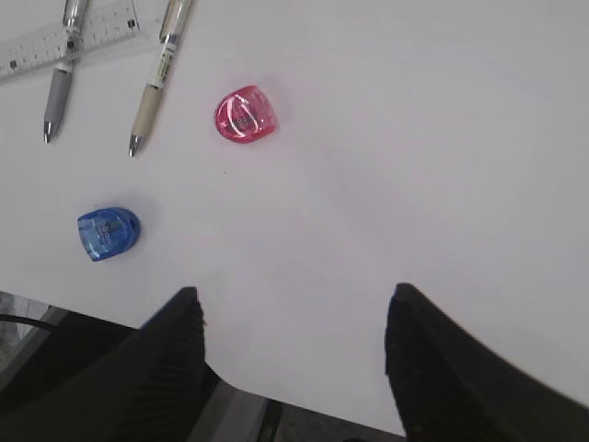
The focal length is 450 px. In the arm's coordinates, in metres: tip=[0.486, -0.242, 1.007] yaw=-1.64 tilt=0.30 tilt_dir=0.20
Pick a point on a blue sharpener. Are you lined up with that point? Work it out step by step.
Blue sharpener: at (109, 230)
Going straight down, the gripper lands at: (311, 198)
Offset right in the image ~ -0.147 m
Offset up in the image ~ -0.023 m
Image right, in the arm's axes = (cos(yaw), sin(yaw)) = (cos(-1.64), sin(-1.64)) = (-0.069, -0.998)
Image up, in the arm's axes = (-sin(yaw), cos(yaw)) = (0.998, -0.069)
Move = offset right * image right + offset up * image up = -0.147 * (-0.069, -0.998) + (-0.023) * (0.998, -0.069) = (-0.013, 0.148) m
Goal = tip + move = (0.486, -0.242) + (-0.013, 0.148) = (0.473, -0.094) m
Distance to move = sqrt((-0.013)**2 + 0.148**2) = 0.149 m
Lined up (within 0.02 m)? 0.149 >= 0.02, so no
